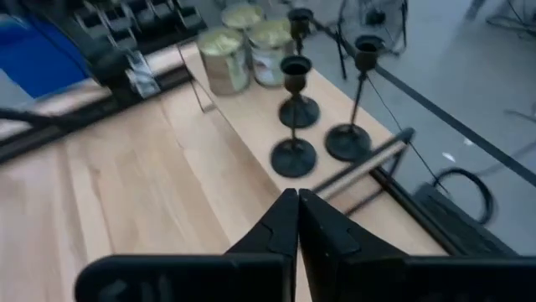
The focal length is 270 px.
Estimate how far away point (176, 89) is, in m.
0.742
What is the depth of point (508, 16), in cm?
226.5
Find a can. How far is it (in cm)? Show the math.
Position in the image: (220, 43)
Endpoints: (216, 29), (235, 92)
Apparent span = √((235 − 216)² + (92 − 29)²) = 66 px
Real span ≈ 11.3 cm
Distance = focal length × real span / apparent span = 270 × 11.3 / 66 = 46.2 cm
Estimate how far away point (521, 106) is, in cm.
169.7
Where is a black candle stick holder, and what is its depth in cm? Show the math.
Position in the image: (293, 158)
Endpoints: (293, 55), (293, 177)
Apparent span = 177 − 55 = 122 px
Real span ≈ 16.4 cm
Distance = focal length × real span / apparent span = 270 × 16.4 / 122 = 36.3 cm
